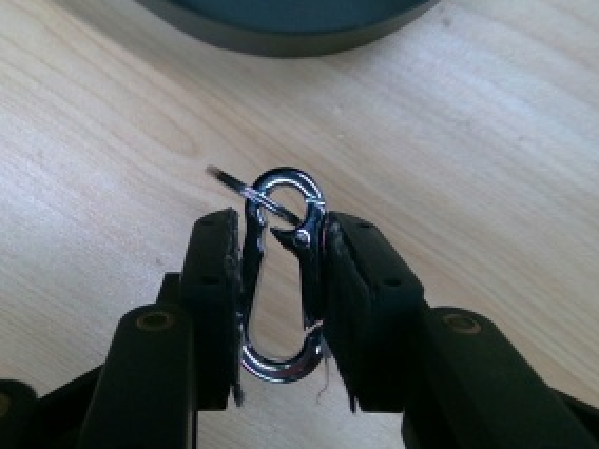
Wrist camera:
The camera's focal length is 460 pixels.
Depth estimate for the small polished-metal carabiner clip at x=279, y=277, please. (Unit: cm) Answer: 16.4
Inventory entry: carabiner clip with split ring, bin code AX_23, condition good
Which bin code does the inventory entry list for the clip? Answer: The entry lists bin code AX_23.
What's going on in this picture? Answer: A pair of black gripper jaws holds a shiny metal carabiner with a ring on it above a light wood-grain surface, near the edge of a dark round-edged object.
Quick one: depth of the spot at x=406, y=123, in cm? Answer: 16.1
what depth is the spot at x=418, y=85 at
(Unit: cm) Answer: 16.0
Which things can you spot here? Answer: I can see a silver carabiner, a metal ring, black gripper jaws, a light wood-grain surface and part of a dark object with a curved rim.
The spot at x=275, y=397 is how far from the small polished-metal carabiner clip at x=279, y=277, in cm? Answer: 4.6
